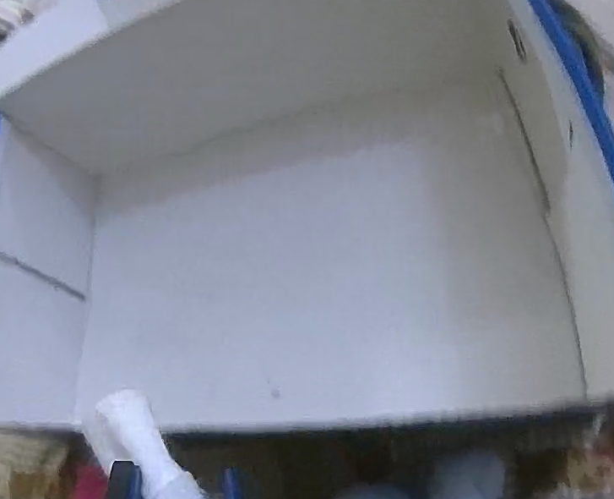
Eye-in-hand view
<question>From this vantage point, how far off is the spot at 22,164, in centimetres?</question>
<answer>Maybe 32.4 centimetres.</answer>
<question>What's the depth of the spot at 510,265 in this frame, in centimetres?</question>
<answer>It's roughly 26.7 centimetres from the lens.</answer>
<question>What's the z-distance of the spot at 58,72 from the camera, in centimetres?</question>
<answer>It's 29.4 centimetres away.</answer>
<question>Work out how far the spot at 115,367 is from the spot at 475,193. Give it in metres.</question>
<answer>roughly 0.254 metres</answer>
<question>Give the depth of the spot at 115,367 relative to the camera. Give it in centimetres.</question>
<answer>I'd say 32.4 centimetres.</answer>
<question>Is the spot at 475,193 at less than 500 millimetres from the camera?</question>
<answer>Yes</answer>
